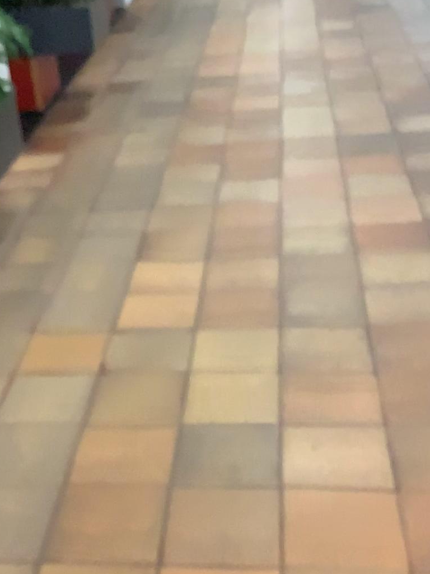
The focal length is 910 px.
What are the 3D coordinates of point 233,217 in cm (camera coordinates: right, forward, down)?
(7, 350, -26)

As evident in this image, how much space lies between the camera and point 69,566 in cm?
185

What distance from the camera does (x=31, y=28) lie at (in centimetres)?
461

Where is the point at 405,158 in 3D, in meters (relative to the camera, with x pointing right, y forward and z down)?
(0.79, 3.93, -0.53)

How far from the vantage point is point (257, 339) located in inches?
104

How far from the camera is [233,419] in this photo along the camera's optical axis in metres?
2.30

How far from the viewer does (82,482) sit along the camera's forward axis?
2108 millimetres

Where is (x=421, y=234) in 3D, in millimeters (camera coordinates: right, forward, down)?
(713, 3228, -179)

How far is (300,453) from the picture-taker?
216cm

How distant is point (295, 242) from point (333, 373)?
0.87 metres

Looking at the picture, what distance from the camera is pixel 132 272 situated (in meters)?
3.11

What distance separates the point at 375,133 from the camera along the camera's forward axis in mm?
4248

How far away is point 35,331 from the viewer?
109 inches
